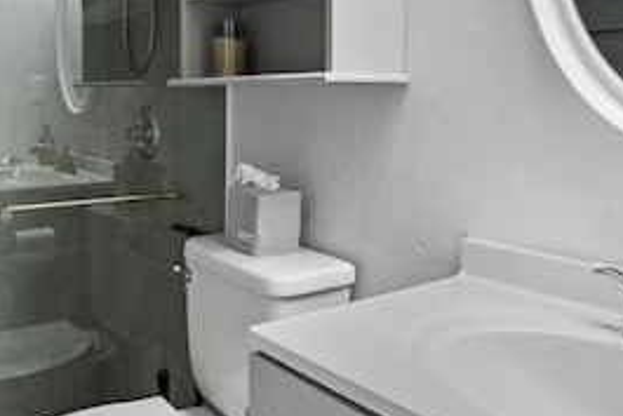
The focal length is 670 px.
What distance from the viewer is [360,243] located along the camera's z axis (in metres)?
1.56

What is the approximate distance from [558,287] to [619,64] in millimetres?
369

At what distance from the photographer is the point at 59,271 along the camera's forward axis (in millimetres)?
1768

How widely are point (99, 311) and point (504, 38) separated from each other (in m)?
1.27

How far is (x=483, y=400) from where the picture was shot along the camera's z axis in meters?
0.94

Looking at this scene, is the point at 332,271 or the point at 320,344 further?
the point at 332,271

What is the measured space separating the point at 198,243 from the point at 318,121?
16.6 inches

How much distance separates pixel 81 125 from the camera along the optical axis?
5.57ft

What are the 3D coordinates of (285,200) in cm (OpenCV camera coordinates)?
(-7, -2, 160)

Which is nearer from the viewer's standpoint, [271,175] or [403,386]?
[403,386]

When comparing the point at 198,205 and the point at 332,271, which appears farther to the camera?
the point at 198,205

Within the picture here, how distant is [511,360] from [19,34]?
130 cm

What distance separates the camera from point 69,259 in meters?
1.77

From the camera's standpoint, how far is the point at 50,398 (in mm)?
1831

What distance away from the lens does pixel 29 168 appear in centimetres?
166

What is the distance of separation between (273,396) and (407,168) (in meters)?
0.62

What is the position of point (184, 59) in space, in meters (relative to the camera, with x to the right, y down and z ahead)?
(-0.35, -0.41, 1.78)

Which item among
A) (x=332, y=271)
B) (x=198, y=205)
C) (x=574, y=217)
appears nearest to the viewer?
(x=574, y=217)

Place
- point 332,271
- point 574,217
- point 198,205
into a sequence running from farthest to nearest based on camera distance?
point 198,205 → point 332,271 → point 574,217

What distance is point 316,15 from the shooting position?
5.25ft

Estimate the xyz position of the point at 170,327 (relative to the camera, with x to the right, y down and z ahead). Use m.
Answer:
(-0.39, 0.31, 1.88)

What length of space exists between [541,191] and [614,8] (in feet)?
1.06

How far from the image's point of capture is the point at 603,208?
1117 mm
